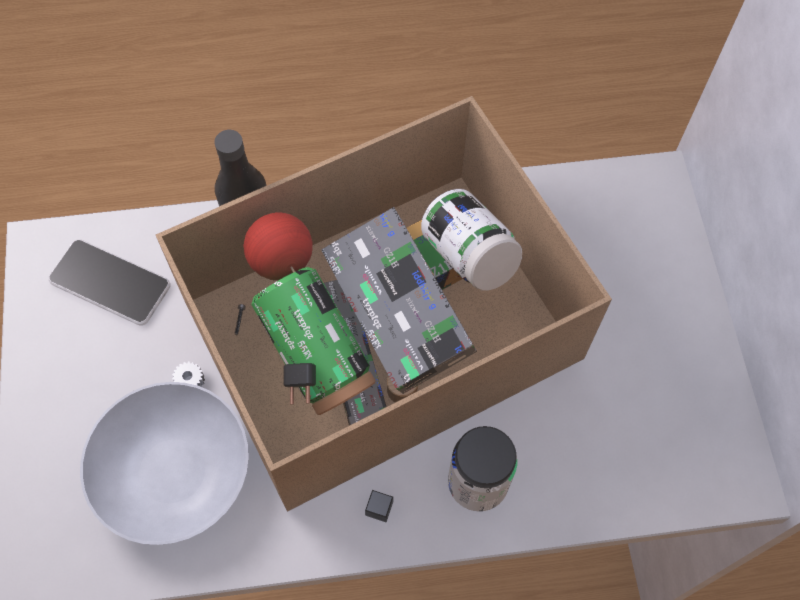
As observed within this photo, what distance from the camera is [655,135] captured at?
224.2 centimetres

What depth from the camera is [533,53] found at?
7.671 feet

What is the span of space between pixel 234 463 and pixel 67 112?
1.396 meters

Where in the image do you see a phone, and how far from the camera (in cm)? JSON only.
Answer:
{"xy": [109, 282], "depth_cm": 124.5}

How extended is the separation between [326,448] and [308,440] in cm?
16.3

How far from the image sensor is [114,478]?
1135 millimetres

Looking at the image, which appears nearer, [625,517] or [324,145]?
[625,517]

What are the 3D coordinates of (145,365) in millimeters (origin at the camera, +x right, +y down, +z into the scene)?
(-308, 79, 1207)

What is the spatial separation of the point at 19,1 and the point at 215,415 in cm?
165.8

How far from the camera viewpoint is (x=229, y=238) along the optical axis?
1.163 metres

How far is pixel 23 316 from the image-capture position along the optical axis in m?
1.234

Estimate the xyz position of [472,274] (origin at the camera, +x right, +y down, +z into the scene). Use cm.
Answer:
(7.8, -2.8, 107.6)

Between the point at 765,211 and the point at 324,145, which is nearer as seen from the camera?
the point at 765,211

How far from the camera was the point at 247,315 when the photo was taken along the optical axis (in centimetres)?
123.3

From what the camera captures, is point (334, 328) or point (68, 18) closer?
point (334, 328)

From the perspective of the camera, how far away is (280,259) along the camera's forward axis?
1.100 meters

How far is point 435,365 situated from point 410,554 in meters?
0.217

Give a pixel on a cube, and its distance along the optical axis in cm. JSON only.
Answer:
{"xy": [379, 506], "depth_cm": 111.0}

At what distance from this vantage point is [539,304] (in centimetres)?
124.2
